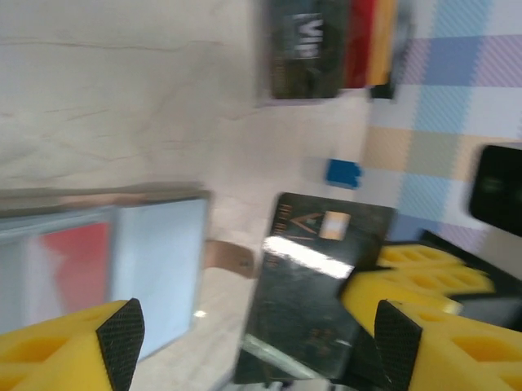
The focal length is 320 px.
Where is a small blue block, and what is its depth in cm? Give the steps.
Position in the image: (343, 173)
Opposite edges: (327, 171), (359, 176)
Size in the image = sqrt((359 - 327)**2 + (176 - 171)**2) = 32 px
True size ~ 4.3 cm
Depth = focal length * true size / size in the image = 320 * 4.3 / 32 = 43.0 cm
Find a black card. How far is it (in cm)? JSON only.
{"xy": [299, 336], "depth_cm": 13.3}
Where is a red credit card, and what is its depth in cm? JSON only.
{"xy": [356, 24], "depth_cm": 26.1}
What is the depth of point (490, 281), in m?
0.138
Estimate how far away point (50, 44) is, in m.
0.122
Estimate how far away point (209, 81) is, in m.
0.204
